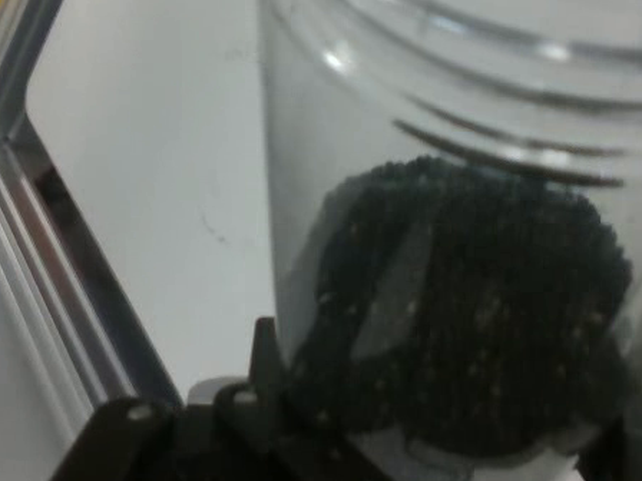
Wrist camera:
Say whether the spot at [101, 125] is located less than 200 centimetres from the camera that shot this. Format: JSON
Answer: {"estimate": true}
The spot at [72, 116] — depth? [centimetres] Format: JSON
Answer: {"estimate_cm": 70.6}
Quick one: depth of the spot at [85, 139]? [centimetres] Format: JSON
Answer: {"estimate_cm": 69.1}
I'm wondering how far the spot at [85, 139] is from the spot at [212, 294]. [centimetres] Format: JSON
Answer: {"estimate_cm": 19.9}
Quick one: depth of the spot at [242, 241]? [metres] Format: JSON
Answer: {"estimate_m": 0.564}
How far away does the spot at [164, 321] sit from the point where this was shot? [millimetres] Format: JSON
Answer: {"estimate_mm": 615}
